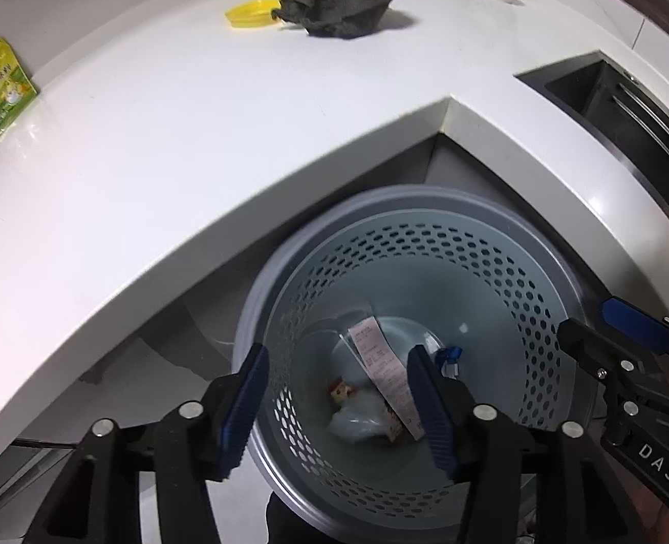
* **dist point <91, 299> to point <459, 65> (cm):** 31.3
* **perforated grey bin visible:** Yes
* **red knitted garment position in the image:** No red knitted garment visible
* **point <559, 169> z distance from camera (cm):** 15.8
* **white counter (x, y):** <186, 142>
